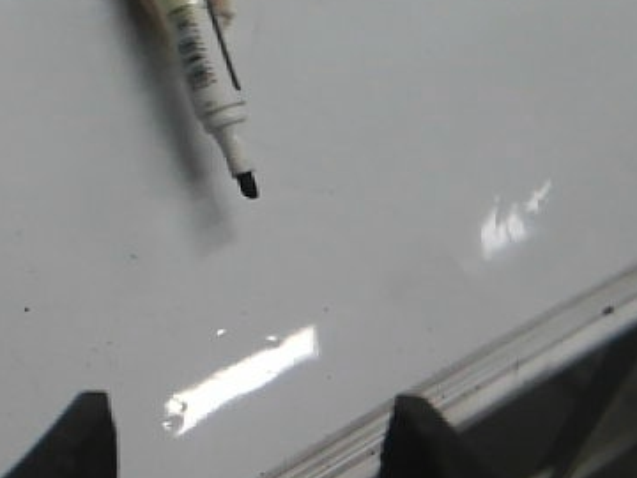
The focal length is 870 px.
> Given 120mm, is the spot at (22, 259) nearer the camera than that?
No.
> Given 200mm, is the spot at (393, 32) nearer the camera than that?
No.
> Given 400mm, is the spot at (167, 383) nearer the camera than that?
Yes.
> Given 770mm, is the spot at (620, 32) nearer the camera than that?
Yes.
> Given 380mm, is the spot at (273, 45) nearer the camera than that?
Yes.
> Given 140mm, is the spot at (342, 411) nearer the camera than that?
No.
